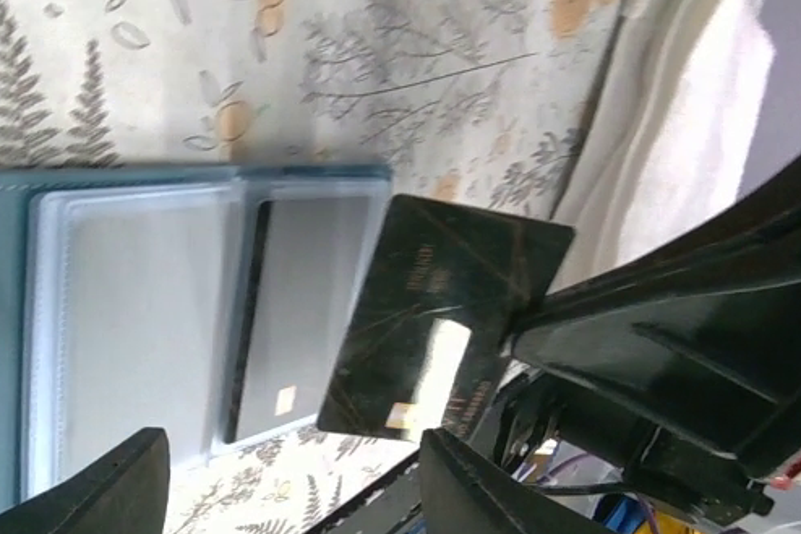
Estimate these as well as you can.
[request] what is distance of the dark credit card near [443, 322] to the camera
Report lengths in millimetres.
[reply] Looks like 206mm.
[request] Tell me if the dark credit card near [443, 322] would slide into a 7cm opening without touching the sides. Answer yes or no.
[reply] Yes.
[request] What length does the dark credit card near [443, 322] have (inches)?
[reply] Somewhere around 3.0in.
